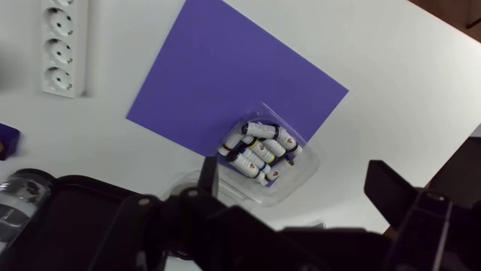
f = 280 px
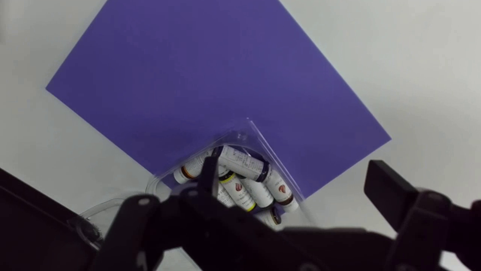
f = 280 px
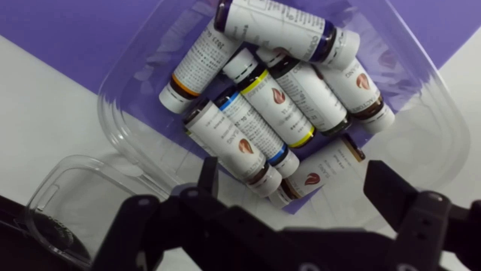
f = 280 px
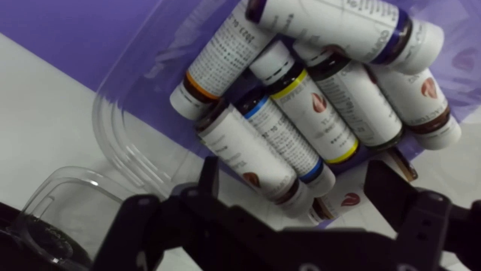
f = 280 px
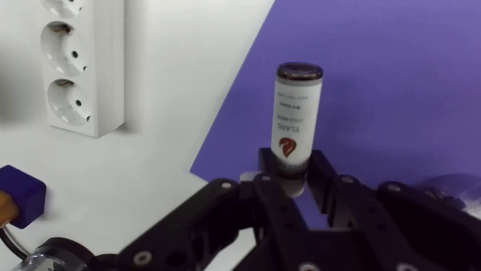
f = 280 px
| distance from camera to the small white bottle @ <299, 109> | 14.3 cm |
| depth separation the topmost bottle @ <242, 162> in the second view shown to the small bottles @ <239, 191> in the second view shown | 4.5 cm |
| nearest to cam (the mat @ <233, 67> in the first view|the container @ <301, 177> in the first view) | the mat |
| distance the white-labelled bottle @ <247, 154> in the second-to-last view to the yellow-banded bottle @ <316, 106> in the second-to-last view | 4.5 cm |
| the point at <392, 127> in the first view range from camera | 56.5 cm |
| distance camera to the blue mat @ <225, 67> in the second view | 30.1 cm |
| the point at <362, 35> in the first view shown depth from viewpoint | 46.9 cm |
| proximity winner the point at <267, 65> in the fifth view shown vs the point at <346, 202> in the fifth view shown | the point at <346, 202> in the fifth view shown |
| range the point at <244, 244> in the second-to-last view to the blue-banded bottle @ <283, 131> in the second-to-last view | 8.5 cm |
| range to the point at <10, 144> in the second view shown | 36.2 cm |
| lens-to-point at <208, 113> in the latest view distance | 24.5 cm |
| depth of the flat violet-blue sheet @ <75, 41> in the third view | 19.6 cm |
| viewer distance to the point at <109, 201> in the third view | 25.5 cm |
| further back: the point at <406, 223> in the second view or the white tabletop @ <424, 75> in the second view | the white tabletop @ <424, 75> in the second view |
